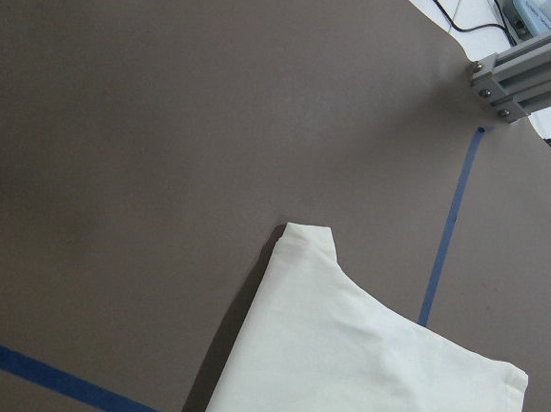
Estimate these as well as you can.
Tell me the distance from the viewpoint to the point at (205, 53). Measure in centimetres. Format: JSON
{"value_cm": 30.3}

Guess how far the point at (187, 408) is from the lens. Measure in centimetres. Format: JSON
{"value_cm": 25.8}

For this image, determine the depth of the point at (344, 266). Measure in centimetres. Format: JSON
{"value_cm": 33.3}

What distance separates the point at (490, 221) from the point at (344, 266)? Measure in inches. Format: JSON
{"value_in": 7.3}

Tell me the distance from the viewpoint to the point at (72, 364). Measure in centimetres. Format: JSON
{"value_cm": 23.2}

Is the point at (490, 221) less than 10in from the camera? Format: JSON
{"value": false}

